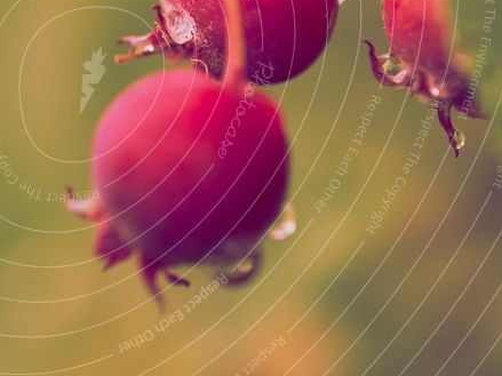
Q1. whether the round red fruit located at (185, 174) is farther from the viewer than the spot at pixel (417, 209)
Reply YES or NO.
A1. NO

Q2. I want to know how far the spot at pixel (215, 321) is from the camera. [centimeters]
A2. Around 9.5 centimeters.

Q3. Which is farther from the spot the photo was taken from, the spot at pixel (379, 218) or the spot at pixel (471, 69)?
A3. Probably the spot at pixel (379, 218).

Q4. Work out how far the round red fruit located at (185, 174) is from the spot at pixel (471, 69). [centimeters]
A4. Roughly 1.5 centimeters in a straight line.

